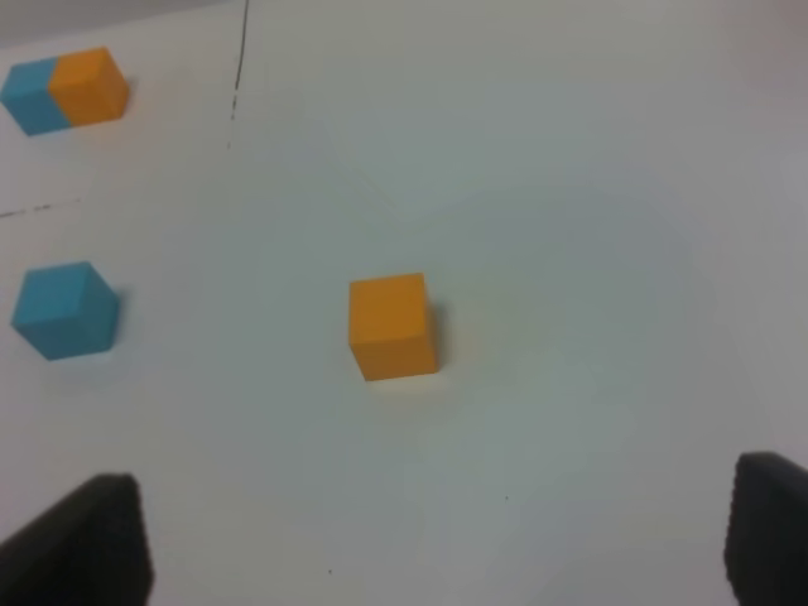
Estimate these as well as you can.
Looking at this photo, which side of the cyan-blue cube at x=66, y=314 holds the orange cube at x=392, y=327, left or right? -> Right
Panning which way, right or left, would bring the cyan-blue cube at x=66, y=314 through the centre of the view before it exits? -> Left
